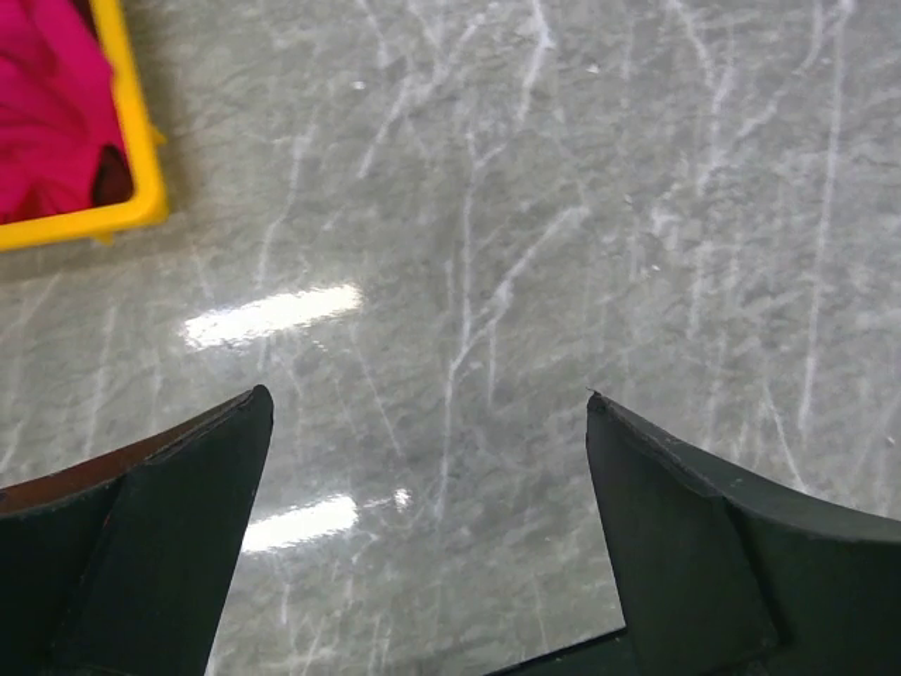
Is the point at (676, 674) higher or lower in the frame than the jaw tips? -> In the frame, the point at (676, 674) appears lower than the jaw tips.
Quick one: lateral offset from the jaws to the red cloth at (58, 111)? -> It comes to 22.4 centimetres left.
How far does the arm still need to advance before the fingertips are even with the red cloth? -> About 22.1 centimetres, forward only.
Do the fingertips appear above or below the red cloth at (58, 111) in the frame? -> The fingertips appear below the red cloth at (58, 111) in the frame.
